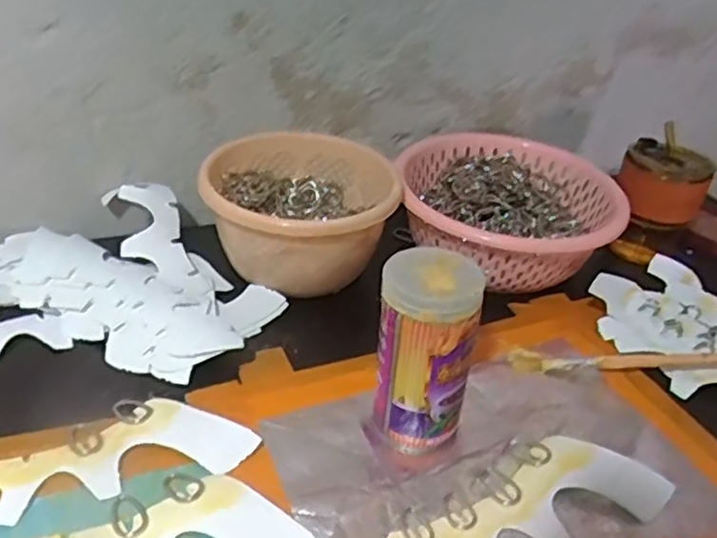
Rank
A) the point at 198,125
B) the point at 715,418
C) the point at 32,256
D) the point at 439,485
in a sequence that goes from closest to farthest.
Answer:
the point at 439,485, the point at 715,418, the point at 32,256, the point at 198,125

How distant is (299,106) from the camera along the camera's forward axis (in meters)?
0.686

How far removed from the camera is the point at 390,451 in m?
0.484

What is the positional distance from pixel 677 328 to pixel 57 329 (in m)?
0.517

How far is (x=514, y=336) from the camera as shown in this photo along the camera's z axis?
1.949 feet

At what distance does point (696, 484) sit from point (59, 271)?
51.7cm

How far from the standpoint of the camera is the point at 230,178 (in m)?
0.633

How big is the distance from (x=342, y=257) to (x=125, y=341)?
18.7 cm

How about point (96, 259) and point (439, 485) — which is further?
point (96, 259)

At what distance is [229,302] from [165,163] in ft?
0.516

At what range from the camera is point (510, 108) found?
2.402ft

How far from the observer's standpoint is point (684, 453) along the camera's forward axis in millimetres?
499

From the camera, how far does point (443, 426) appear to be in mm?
474

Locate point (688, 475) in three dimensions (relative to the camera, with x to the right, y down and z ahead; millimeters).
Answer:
(234, 146, 482)

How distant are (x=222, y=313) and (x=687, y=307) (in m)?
0.414

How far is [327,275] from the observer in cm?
58.6

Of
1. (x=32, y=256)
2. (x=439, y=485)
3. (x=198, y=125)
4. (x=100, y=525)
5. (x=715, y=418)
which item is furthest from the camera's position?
(x=198, y=125)

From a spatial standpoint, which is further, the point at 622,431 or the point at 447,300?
the point at 622,431

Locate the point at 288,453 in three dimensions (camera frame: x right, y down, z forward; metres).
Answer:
(-0.048, 0.128, 0.472)

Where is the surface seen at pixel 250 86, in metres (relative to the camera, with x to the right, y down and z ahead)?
(-0.102, -0.173, 0.644)

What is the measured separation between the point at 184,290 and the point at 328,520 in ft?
0.816

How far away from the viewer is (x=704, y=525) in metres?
0.450
